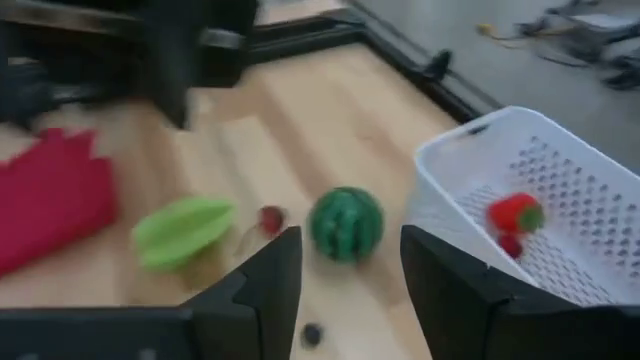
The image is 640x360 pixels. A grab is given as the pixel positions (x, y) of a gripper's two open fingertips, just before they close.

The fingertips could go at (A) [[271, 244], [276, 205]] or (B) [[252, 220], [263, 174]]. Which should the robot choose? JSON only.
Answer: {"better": "A", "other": "slips"}

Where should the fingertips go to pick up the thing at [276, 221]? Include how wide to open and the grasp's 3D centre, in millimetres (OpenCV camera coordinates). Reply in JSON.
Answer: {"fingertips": [[266, 253], [278, 198]], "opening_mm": 58, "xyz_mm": [-44, 37, 293]}

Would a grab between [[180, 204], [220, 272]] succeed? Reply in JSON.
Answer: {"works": true}

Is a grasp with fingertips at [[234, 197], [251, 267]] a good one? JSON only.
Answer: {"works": false, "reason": "slips"}

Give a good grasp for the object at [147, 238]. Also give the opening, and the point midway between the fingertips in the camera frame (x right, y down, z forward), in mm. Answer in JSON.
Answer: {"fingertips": [[138, 265], [246, 218]], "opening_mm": 90, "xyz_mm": [-105, 48, 270]}

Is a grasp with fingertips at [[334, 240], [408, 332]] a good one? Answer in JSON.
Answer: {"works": false, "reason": "finger_hits_object"}

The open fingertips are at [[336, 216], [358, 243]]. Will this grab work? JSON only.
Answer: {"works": false, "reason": "too_narrow"}

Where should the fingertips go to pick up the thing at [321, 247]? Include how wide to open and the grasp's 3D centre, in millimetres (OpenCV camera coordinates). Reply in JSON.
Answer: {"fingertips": [[319, 194], [379, 270]], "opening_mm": 84, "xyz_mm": [20, 38, 266]}

